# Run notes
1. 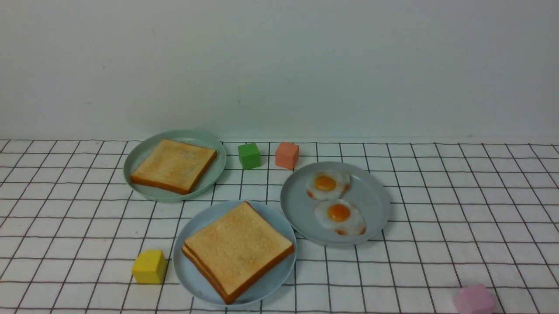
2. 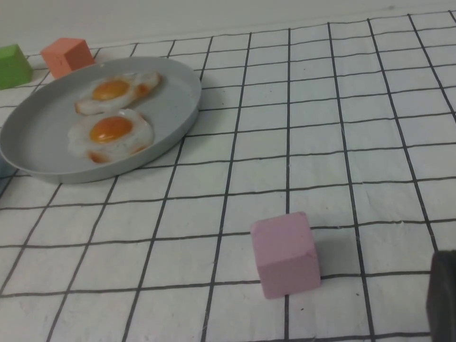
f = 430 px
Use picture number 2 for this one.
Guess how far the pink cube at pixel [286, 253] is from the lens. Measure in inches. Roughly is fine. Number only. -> 9
